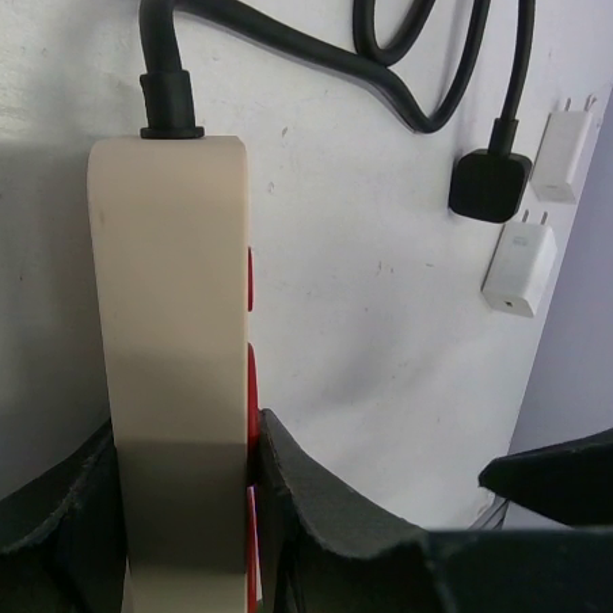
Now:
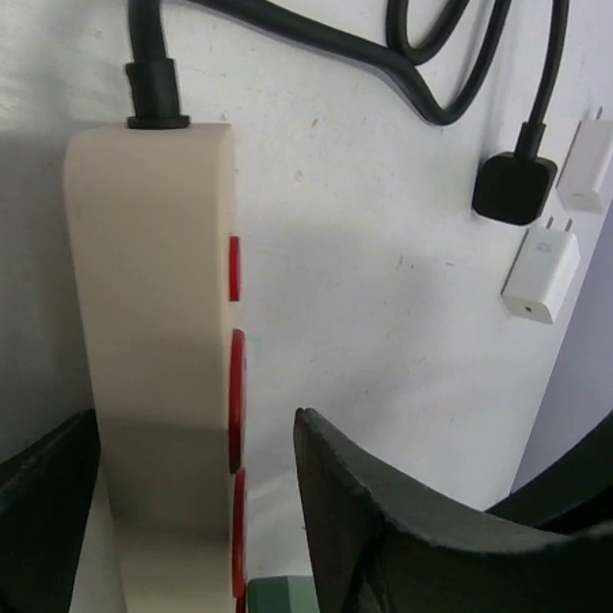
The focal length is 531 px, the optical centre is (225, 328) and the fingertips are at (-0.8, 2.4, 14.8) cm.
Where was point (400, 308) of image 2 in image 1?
[382, 313]
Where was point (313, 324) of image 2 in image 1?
[295, 337]
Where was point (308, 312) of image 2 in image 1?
[289, 325]
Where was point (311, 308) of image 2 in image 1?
[291, 321]
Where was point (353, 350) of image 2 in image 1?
[336, 359]
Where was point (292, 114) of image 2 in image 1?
[259, 124]
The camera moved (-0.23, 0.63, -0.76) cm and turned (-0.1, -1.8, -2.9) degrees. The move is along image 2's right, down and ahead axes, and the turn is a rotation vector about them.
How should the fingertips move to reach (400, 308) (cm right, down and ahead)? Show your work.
In image 1: (382, 313)
Lens distortion: small
Without the rotation = (382, 313) rotated by (0.1, 1.8, 2.9) degrees = (401, 320)
Disparity in y = 320 - 308 = 12 px
Pixels from centre = 320 - 328 = -8 px
Depth = (focal length × move down - pixels from centre × move ahead) / disparity = (531 × 0.63 - (-8) × (-0.76)) / 12 = (334.53 - 6.08) / 12 = 328.45 / 12 = 27.4 cm
Right of the camera = (x - centre x) × depth / focal length = (400 - 225) × 27.4 / 531 = 9.0 cm
Down from the camera = (y - centre y) × depth / focal length = (308 - 328) × 27.4 / 531 = -1.0 cm
Offset = (right, down, depth) - fingertips = (9.0, -1.0, 27.4) - (-0.8, 2.4, 14.8) = (9.8, -3.4, 12.6) cm
Would the fingertips close on that exact spot? no
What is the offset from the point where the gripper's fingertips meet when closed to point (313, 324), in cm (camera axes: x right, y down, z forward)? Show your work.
In image 1: (295, 337)
Lens distortion: small
Without the rotation = (295, 337) rotated by (0.1, 1.8, 2.9) degrees = (312, 340)
Disparity in y = 340 - 324 = 16 px
Pixels from centre = 340 - 328 = 12 px
Depth = (focal length × move down - pixels from centre × move ahead) / disparity = (531 × 0.63 - 12 × (-0.76)) / 16 = (334.53 - (-9.12)) / 16 = 343.65 / 16 = 21.5 cm
Right of the camera = (x - centre x) × depth / focal length = (313 - 225) × 21.5 / 531 = 3.6 cm
Down from the camera = (y - centre y) × depth / focal length = (324 - 328) × 21.5 / 531 = -0.2 cm
Offset = (right, down, depth) - fingertips = (3.6, -0.2, 21.5) - (-0.8, 2.4, 14.8) = (4.4, -2.6, 6.7) cm
Would the fingertips close on that exact spot? no
